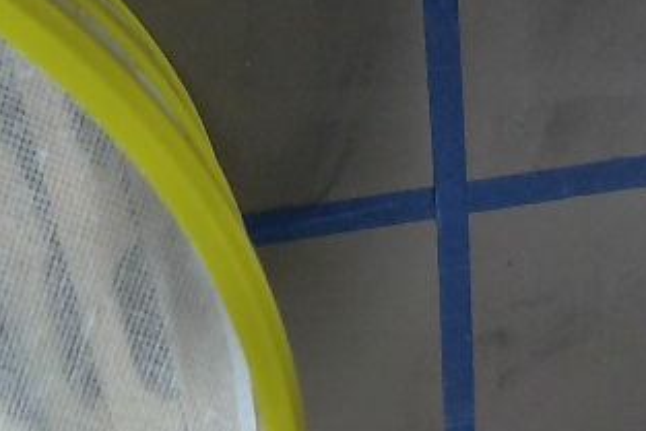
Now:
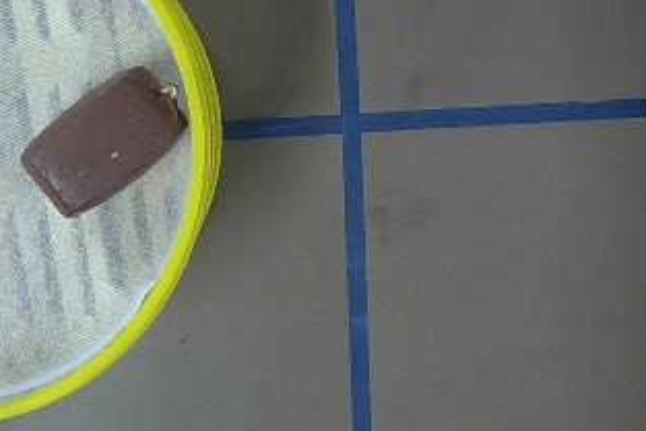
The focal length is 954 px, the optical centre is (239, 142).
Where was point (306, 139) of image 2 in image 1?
[375, 233]
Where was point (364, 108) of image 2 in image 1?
[473, 172]
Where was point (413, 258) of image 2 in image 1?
[550, 401]
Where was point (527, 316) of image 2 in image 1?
out of view
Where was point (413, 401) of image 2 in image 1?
out of view
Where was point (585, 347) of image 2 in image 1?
out of view
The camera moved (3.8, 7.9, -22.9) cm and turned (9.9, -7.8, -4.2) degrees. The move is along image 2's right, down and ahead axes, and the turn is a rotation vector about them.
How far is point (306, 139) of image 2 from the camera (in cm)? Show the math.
Match in image 1: (375, 233)
Lens distortion: small
With the camera's turn undone = (375, 233) rotated by (-9.9, 7.8, 4.2) degrees = (504, 425)
Disparity in y = 425 - 139 = 286 px
Pixels from centre = 425 - 142 = 283 px
Depth = (focal length * move down - pixels from centre * move ahead) / disparity = (954 * 7.9 - 283 * (-22.9)) / 286 = (7536.6 - (-6480.7)) / 286 = 14017.3 / 286 = 49.0 cm
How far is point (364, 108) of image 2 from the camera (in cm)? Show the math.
Match in image 1: (473, 172)
Lens distortion: small
With the camera's turn undone = (473, 172) rotated by (-9.9, 7.8, 4.2) degrees = (614, 368)
Disparity in y = 368 - 108 = 260 px
Pixels from centre = 368 - 142 = 226 px
Depth = (focal length * move down - pixels from centre * move ahead) / disparity = (954 * 7.9 - 226 * (-22.9)) / 260 = (7536.6 - (-5175.4)) / 260 = 12712 / 260 = 48.9 cm
